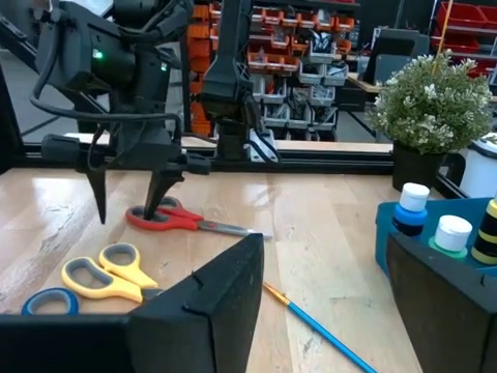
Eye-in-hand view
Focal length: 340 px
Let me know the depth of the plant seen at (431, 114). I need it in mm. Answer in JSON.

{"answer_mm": 481}

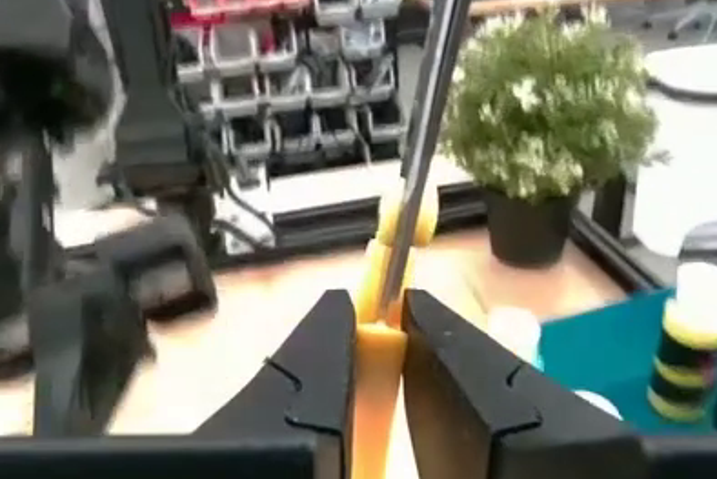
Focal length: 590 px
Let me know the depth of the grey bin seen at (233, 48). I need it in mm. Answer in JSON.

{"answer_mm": 2117}

